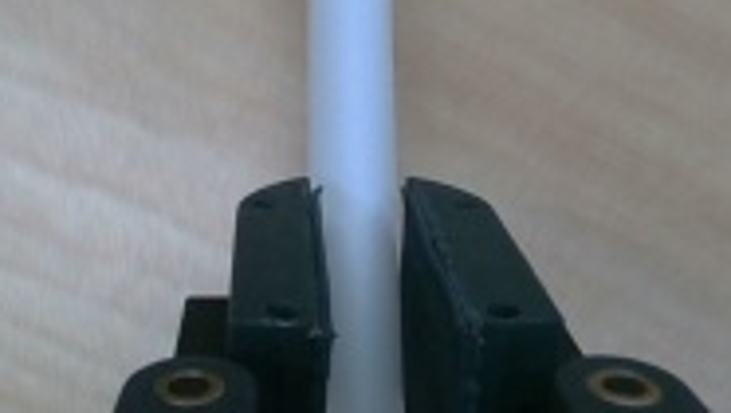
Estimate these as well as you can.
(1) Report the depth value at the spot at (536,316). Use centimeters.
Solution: Approx. 7.4 centimeters
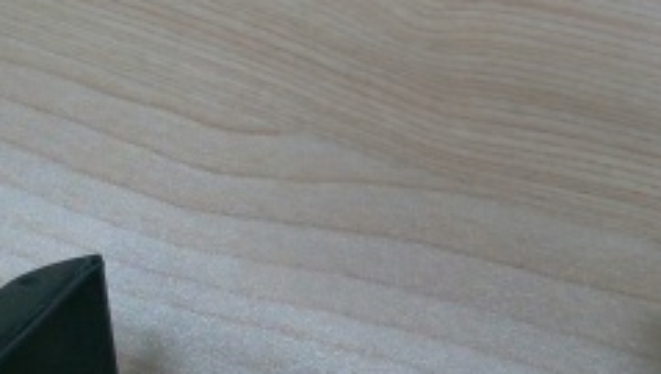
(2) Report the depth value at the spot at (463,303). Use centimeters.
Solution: Approx. 10.2 centimeters
